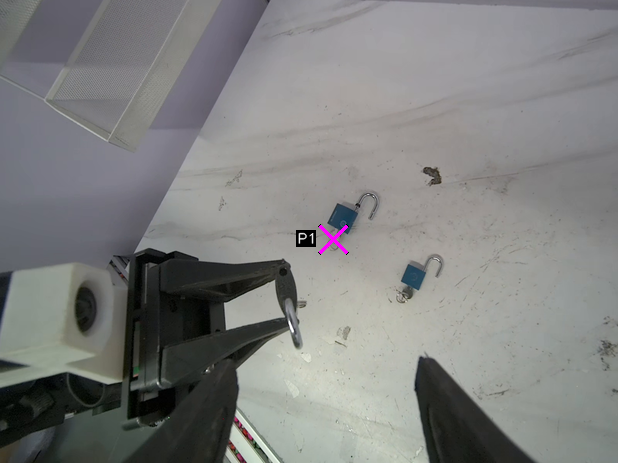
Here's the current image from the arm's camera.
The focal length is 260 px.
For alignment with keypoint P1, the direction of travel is right.
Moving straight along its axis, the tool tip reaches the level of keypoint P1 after two hundred ninety-three millimetres.
